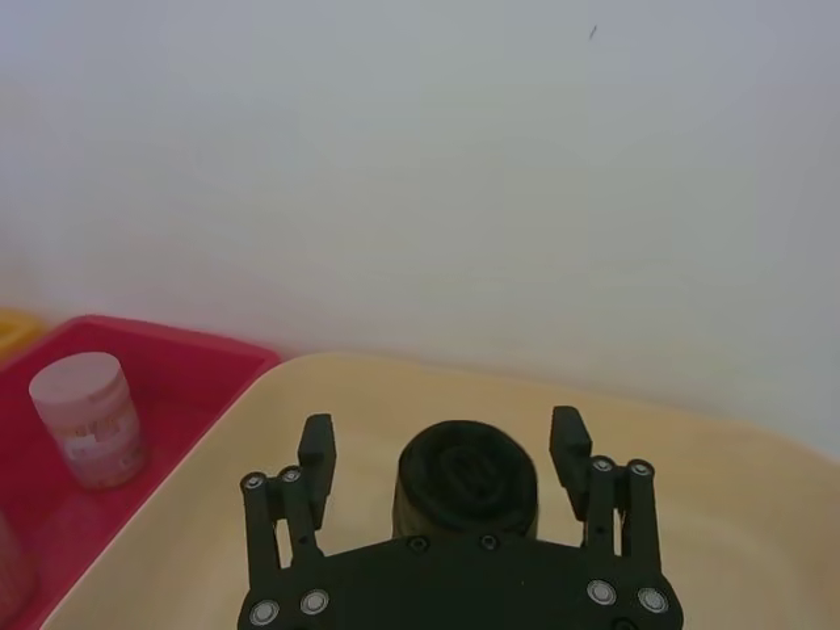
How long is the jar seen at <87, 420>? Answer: 9.0 centimetres
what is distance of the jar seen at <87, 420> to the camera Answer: 31.0 centimetres
